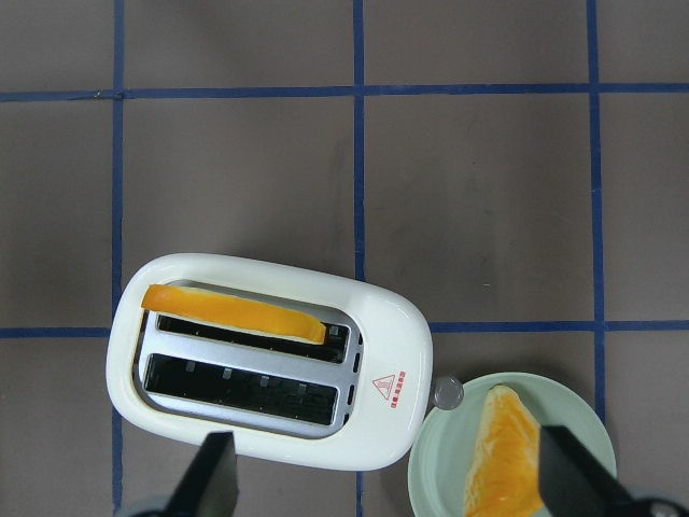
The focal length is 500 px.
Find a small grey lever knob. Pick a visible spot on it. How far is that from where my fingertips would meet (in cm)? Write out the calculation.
Where the fingertips would meet: pixel (383, 440), depth ~ 16.0 cm
Small grey lever knob: pixel (446, 393), depth ~ 35.3 cm
Forward = object depth - fingertip depth = 35.3 - 16.0 = 19.3 cm
Right of the fingertips ~ 5.9 cm
Down from the fingertips ~ 3.6 cm
Total distance = sqrt(forward**2 + right**2 + down**2) = sqrt(19.3**2 + 5.9**2 + 3.6**2) = 20.5 cm
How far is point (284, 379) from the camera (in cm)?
36.4
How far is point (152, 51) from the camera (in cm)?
50.1
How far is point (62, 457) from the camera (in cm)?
49.7
